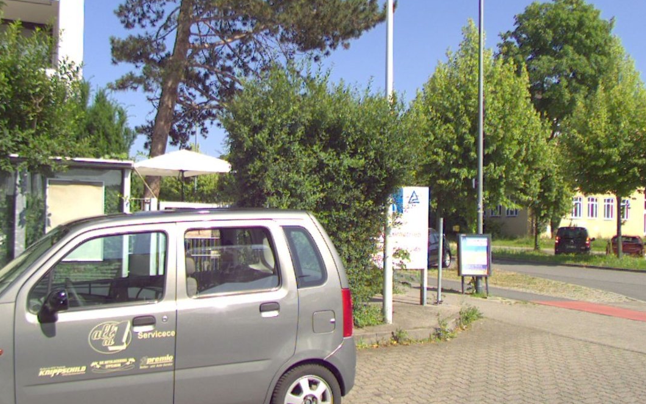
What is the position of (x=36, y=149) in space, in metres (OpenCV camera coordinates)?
(-2.99, -0.53, 6.01)

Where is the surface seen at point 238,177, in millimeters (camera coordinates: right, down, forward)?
(-1048, -283, 7322)

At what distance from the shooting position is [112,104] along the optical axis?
28.4ft

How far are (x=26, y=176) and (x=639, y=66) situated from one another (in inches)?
1029

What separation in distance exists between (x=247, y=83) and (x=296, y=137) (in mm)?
859

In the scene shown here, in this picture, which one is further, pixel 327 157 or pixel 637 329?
pixel 637 329

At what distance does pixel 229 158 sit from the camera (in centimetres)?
748

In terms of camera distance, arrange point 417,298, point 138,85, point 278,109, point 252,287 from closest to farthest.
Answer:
point 252,287, point 278,109, point 417,298, point 138,85

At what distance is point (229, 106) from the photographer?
720 cm

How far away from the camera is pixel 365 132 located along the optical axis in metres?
7.46

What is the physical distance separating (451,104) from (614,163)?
833 centimetres

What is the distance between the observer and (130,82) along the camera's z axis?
1282cm

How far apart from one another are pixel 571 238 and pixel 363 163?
30.9 m

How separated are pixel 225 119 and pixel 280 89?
77cm

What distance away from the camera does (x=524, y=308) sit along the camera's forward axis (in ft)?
38.5

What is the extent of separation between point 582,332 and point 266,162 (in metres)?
5.13

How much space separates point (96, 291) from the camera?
196 inches

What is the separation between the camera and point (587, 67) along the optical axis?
168ft

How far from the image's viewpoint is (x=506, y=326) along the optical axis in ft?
29.9

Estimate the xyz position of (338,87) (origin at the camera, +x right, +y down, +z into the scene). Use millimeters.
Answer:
(174, -1380, 7749)

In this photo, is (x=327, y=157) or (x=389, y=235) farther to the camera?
(x=389, y=235)

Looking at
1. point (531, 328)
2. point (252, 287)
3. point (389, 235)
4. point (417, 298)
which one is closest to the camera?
point (252, 287)

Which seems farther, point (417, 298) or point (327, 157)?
point (417, 298)
